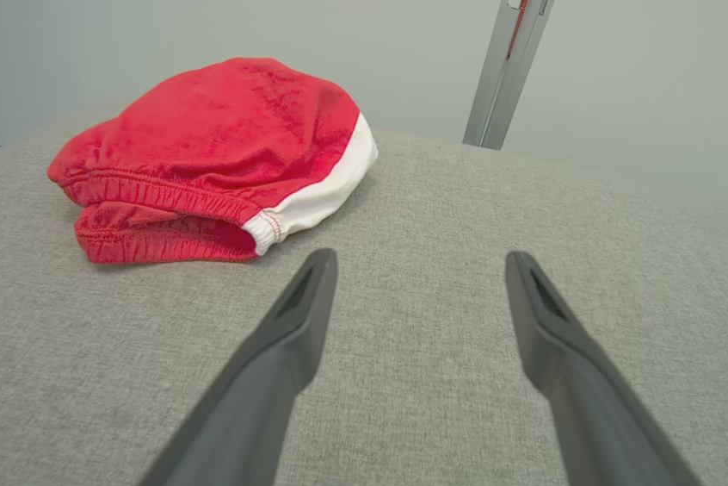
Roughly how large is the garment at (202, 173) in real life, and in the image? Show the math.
True size ~ 18.2 cm
Edges: (78, 242), (346, 94)
Size in pixels = sqrt((346 - 78)**2 + (242 - 94)**2) = 306 px
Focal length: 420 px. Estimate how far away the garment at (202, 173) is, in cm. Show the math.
Distance from the camera = focal length * true size / size in pixels = 420 * 18.2 / 306 = 25.0 cm
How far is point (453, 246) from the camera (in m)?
0.273
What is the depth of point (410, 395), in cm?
18.7
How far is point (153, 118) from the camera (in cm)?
24.5
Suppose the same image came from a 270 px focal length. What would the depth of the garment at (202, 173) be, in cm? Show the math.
Distance from the camera = focal length * true size / size in pixels = 270 * 18.2 / 306 = 16.1 cm
